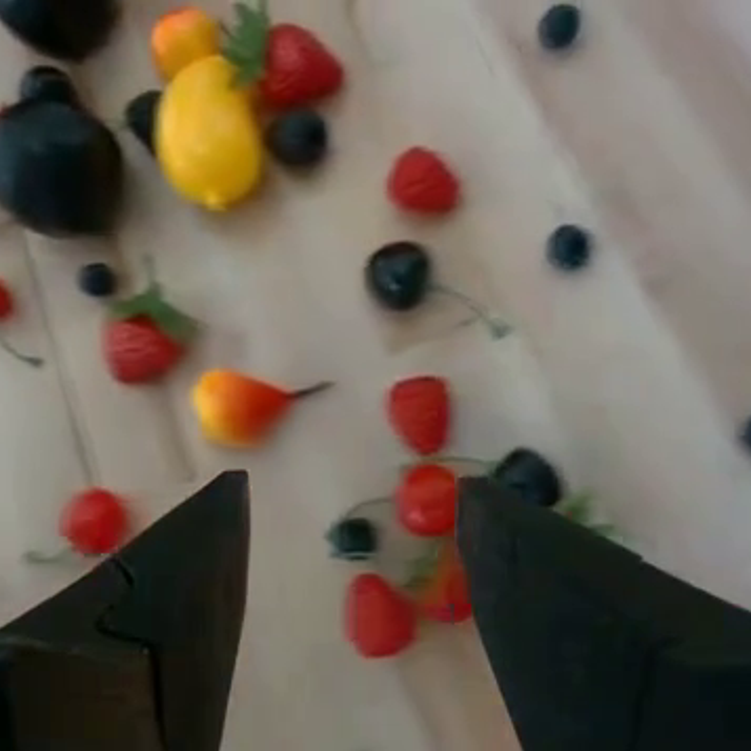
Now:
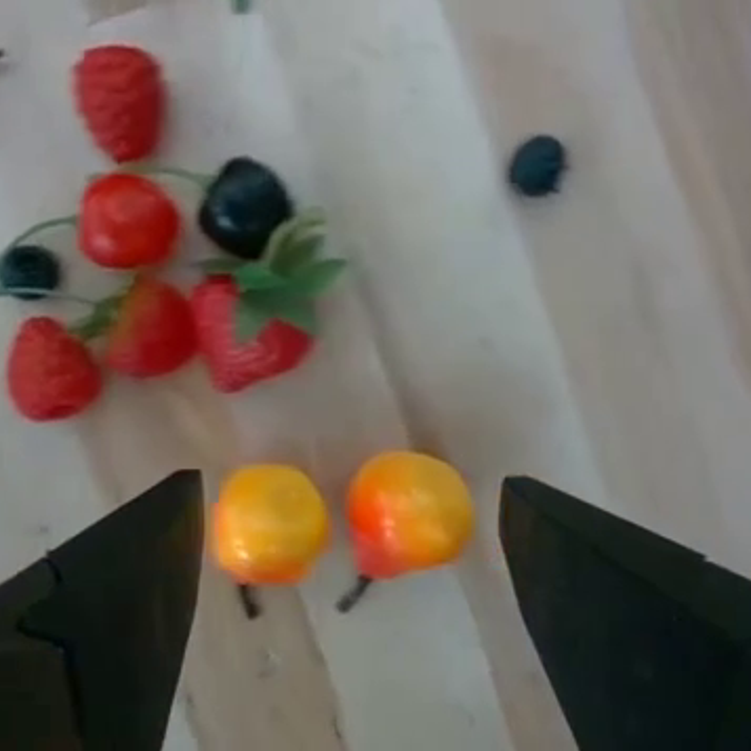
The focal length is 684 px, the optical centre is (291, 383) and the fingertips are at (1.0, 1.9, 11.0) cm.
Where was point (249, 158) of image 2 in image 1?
[525, 448]
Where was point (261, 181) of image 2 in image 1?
[537, 466]
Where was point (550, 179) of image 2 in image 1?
out of view
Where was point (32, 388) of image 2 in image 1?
[372, 631]
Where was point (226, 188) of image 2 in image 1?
[511, 473]
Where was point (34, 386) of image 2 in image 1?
[373, 630]
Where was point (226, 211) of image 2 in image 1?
[510, 488]
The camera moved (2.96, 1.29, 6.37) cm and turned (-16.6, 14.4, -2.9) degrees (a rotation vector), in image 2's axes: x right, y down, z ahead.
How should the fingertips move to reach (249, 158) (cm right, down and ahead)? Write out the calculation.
In image 1: (525, 448)
Lens distortion: small
Corrected for the turn = (525, 448) rotated by (16.6, -14.4, 2.9) degrees = (347, 256)
Parallax in x = 347 - 249 = 98 px
Pixels from centre = 347 - 291 = 56 px
Depth = (focal length · move right - pixels from centre · move ahead) / parallax = (684 · 2.96 - 56 · 6.37) / 98 = (2024.64 - 356.72) / 98 = 1667.92 / 98 = 17.0 cm
Right of the camera = (x - centre x) · depth / focal length = (249 - 291) · 17.0 / 684 = -1.0 cm
Down from the camera = (y - centre y) · depth / focal length = (158 - 383) · 17.0 / 684 = -5.6 cm
From the fingertips = (right, down, depth) - fingertips = (-1.0, -5.6, 17.0) - (1.0, 1.9, 11.0) = (-2.0, -7.5, 6.0) cm
Between the fingers? no
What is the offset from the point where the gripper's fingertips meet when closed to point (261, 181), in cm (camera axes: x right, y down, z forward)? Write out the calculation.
In image 1: (537, 466)
Lens distortion: small
Corrected for the turn = (537, 466) rotated by (16.6, -14.4, 2.9) degrees = (356, 274)
Parallax in x = 356 - 261 = 95 px
Pixels from centre = 356 - 291 = 65 px
Depth = (focal length · move right - pixels from centre · move ahead) / parallax = (684 · 2.96 - 65 · 6.37) / 95 = (2024.64 - 414.05) / 95 = 1610.59 / 95 = 17.0 cm
Right of the camera = (x - centre x) · depth / focal length = (261 - 291) · 17.0 / 684 = -0.7 cm
Down from the camera = (y - centre y) · depth / focal length = (181 - 383) · 17.0 / 684 = -5.0 cm
From the fingertips = (right, down, depth) - fingertips = (-0.7, -5.0, 17.0) - (1.0, 1.9, 11.0) = (-1.7, -6.9, 6.0) cm
Between the fingers? no
